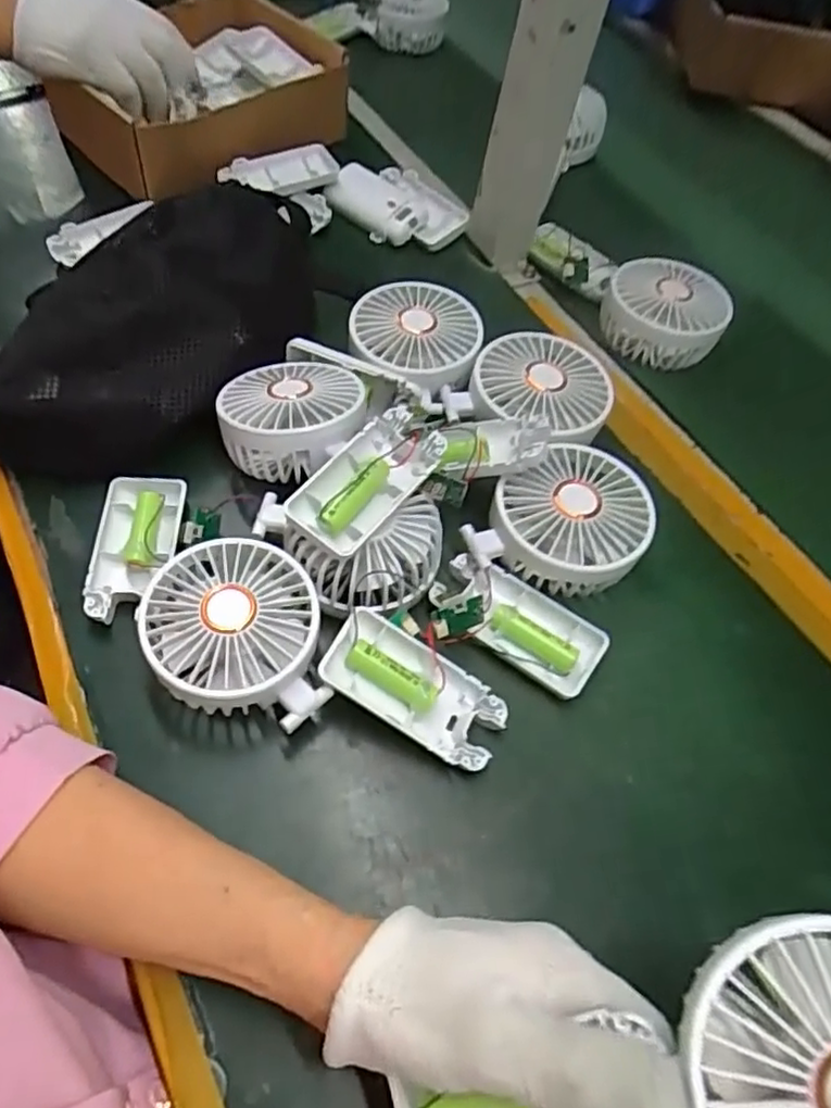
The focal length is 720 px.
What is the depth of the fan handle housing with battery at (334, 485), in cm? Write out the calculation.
Endpoints: (437, 429), (321, 547)
True size ≈ 9.0 cm
Size in pixels = √((437 − 321)² + (547 − 429)²) = 165 px
Distance from the camera = focal length × true size / size in pixels = 720 × 9.0 / 165 = 39.3 cm
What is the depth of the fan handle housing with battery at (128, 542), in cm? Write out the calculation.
Endpoints: (144, 477), (106, 626)
True size ≈ 8.8 cm
Size in pixels = √((144 − 106)² + (626 − 477)²) = 154 px
Distance from the camera = focal length × true size / size in pixels = 720 × 8.8 / 154 = 41.1 cm
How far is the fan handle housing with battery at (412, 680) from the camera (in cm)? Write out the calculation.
Endpoints: (328, 649), (492, 755)
True size ≈ 9.9 cm
Size in pixels = √((492 − 328)² + (755 − 649)²) = 195 px
Distance from the camera = focal length × true size / size in pixels = 720 × 9.9 / 195 = 36.6 cm
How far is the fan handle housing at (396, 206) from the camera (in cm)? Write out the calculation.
Endpoints: (342, 166), (449, 245)
True size ≈ 11.1 cm
Size in pixels = √((449 − 342)² + (245 − 166)²) = 133 px
Distance from the camera = focal length × true size / size in pixels = 720 × 11.1 / 133 = 60.1 cm
